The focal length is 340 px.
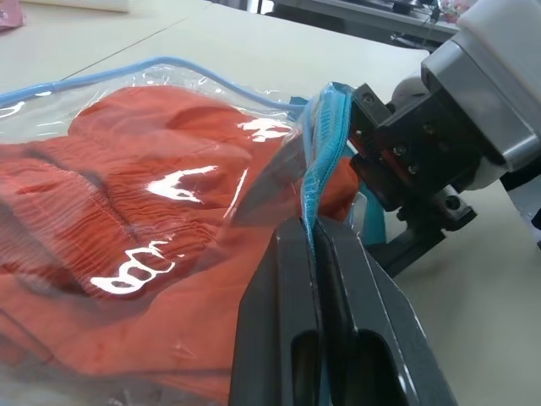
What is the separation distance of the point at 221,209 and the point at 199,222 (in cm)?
1.0

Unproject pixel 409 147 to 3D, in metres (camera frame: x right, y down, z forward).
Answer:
(0.056, -0.023, 0.133)

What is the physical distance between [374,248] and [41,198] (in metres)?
0.142

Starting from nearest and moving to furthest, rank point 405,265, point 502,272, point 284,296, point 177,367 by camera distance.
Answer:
point 284,296
point 177,367
point 405,265
point 502,272

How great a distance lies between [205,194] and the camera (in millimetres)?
144

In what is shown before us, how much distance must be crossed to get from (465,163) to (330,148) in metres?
0.062

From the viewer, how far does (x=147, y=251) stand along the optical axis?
0.398 ft

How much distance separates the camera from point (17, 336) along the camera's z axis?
11.0 cm

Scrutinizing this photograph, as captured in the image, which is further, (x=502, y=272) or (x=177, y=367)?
(x=502, y=272)

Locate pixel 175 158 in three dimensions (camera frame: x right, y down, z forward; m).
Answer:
(-0.046, -0.022, 0.164)

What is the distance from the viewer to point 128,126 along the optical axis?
18.6 centimetres

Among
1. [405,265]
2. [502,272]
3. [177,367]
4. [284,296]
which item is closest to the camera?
[284,296]

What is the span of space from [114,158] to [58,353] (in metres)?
0.088

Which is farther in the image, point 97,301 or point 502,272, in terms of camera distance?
point 502,272

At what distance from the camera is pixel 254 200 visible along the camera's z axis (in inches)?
5.36

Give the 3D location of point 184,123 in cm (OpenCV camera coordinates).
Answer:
(-5.0, -4.8, 19.7)

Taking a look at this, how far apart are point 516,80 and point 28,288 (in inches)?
6.71

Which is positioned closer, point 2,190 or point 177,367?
point 177,367

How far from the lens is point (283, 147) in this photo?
151mm

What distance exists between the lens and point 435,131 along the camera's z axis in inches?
4.89

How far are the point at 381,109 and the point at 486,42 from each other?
48 mm

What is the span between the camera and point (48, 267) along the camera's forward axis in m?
0.118

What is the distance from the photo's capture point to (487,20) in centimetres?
9.2
